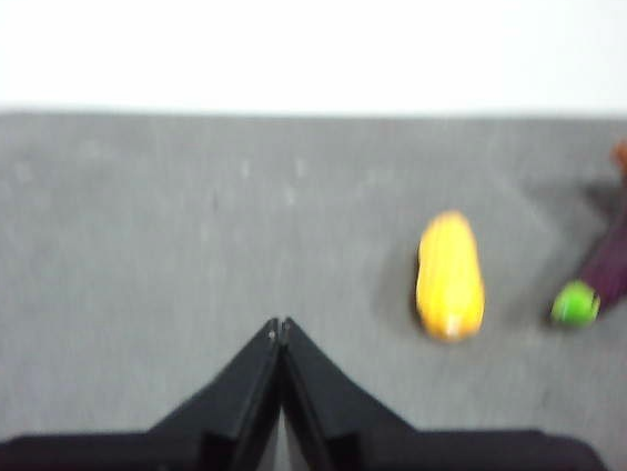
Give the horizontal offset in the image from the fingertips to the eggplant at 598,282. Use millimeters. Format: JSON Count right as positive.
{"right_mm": 218}
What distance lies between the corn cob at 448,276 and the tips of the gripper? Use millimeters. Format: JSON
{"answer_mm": 240}
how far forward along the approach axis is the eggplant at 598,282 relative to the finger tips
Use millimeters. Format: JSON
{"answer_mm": 198}
